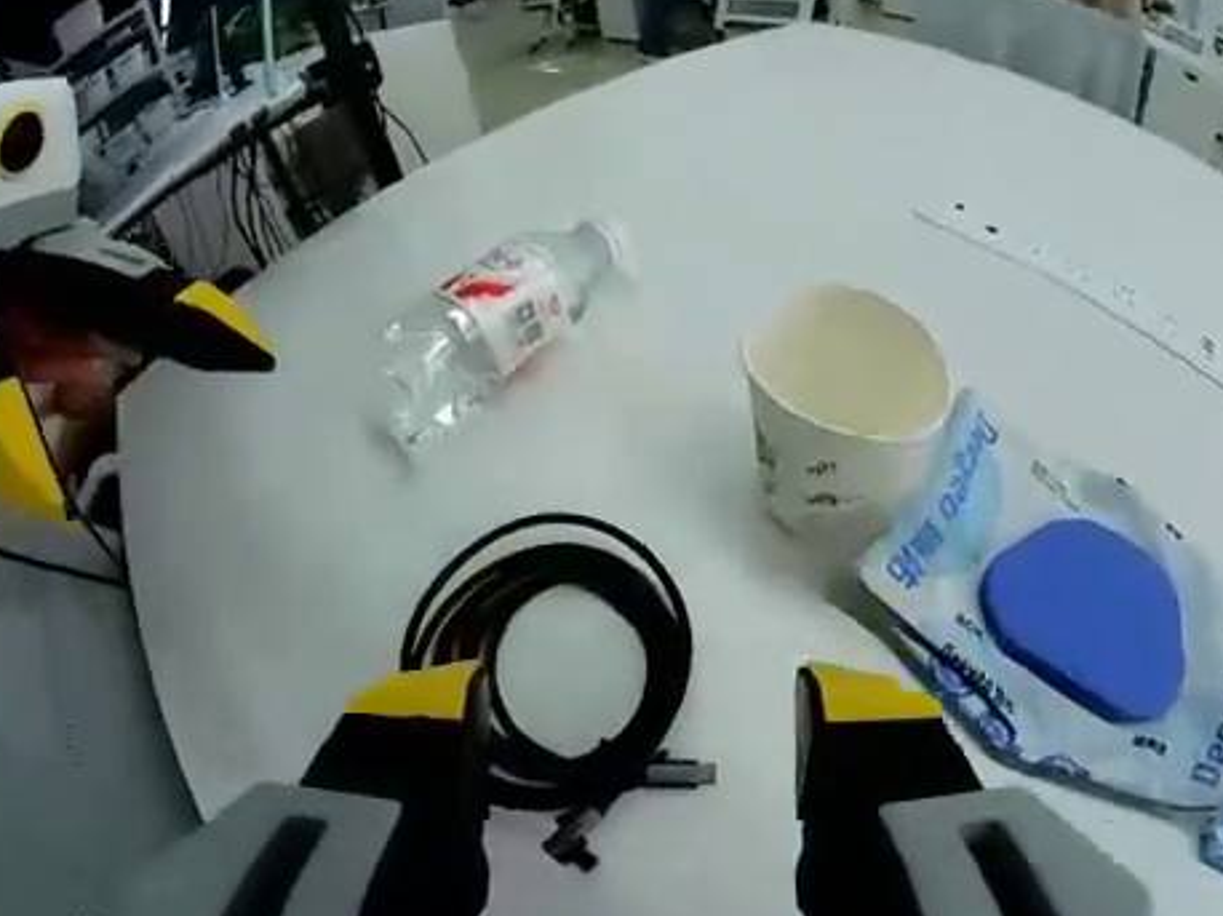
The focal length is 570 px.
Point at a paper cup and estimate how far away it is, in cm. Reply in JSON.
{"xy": [847, 369], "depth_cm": 19.7}
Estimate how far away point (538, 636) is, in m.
0.207
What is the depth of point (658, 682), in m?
0.179
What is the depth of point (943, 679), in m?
0.163
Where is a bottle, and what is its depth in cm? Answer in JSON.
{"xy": [455, 348], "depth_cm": 26.2}
